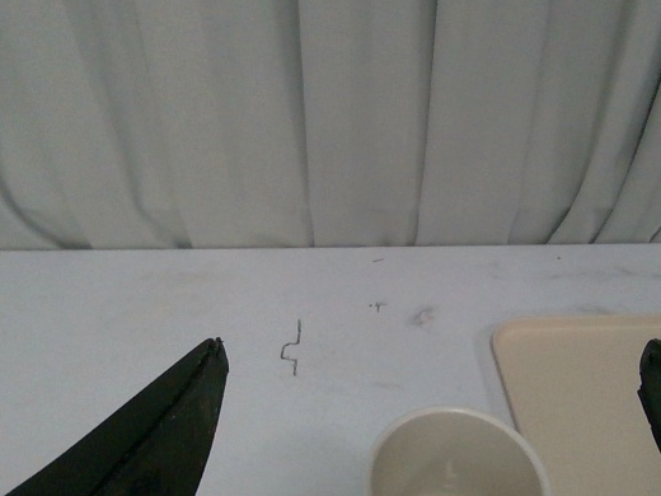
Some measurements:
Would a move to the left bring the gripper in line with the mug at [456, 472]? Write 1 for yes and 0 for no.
0

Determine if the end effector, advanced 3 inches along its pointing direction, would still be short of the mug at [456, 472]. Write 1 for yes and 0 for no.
1

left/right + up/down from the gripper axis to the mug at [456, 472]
1.7 inches to the right and 9.0 inches down

